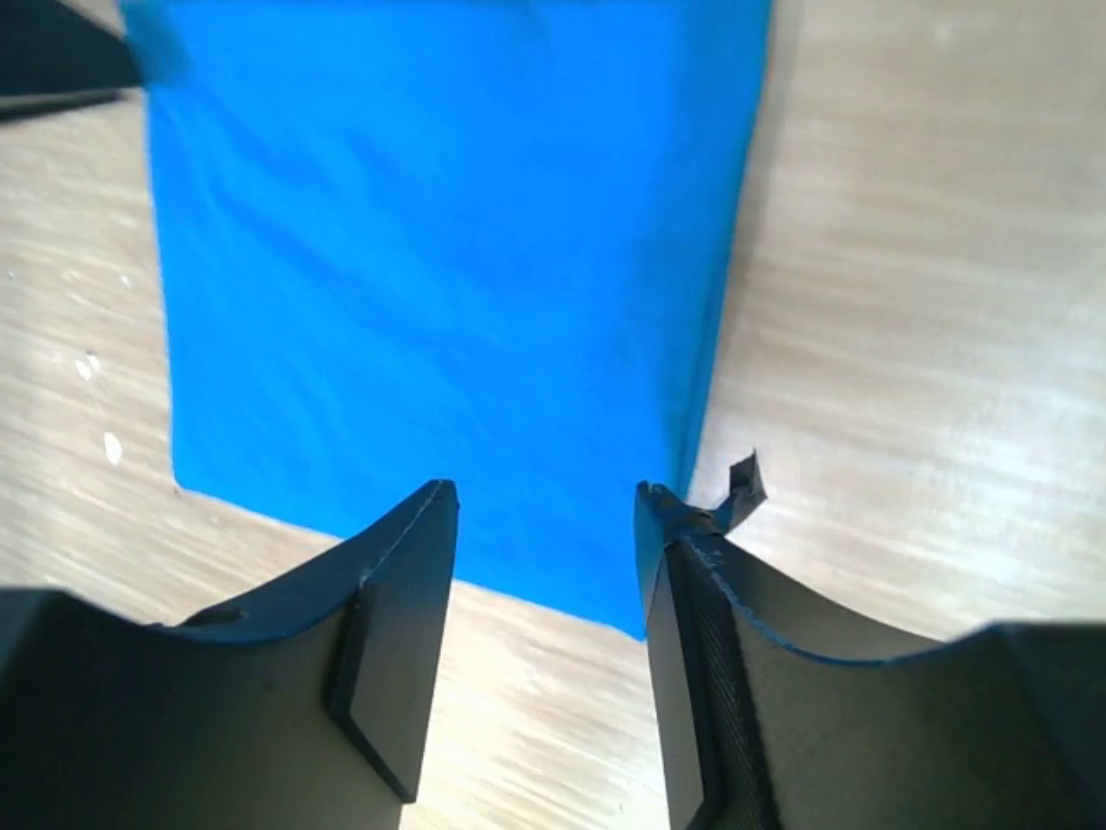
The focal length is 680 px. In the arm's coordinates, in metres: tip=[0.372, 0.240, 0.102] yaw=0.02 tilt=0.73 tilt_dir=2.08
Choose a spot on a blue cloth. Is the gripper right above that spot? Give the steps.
Blue cloth: pixel (446, 217)
Where the gripper would land: (643, 415)
Gap right in the picture ≈ -0.068 m
Gap up in the picture ≈ 0.062 m
Picture right, in the arm's axes = (cos(yaw), sin(yaw)) = (cos(0.02), sin(0.02)) = (1.000, 0.020)
Picture up, in the arm's axes = (-sin(yaw), cos(yaw)) = (-0.020, 1.000)
Move = gap right × picture right + gap up × picture up = -0.068 × (1.000, 0.020) + 0.062 × (-0.020, 1.000) = (-0.069, 0.061) m
New position = tip + move = (0.372, 0.240) + (-0.069, 0.061) = (0.303, 0.301) m
Length of the move = √((-0.069)² + 0.061²) = 0.092 m
Lined up (within 0.02 m)? 0.092 ≥ 0.02, so no
